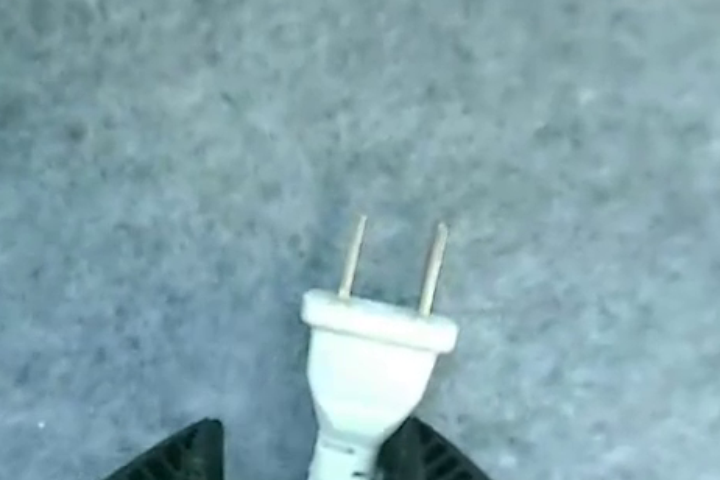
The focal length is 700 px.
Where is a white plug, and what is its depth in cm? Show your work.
Pixel: (374, 351)
Opposite edges: (307, 374), (430, 374)
Size in pixels = 430 - 307 = 123 px
Physical size ≈ 1.9 cm
Distance = focal length × physical size / size in pixels = 700 × 1.9 / 123 = 10.8 cm
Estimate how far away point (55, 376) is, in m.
0.125
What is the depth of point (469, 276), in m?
0.114
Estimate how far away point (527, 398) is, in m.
0.115
